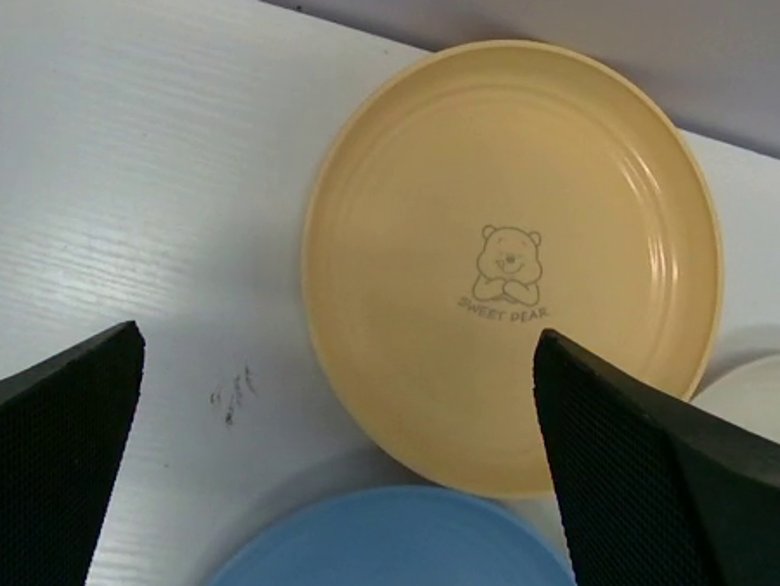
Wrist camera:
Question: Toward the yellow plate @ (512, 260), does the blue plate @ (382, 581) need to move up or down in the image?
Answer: up

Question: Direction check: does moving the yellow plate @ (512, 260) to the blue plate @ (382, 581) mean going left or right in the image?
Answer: left

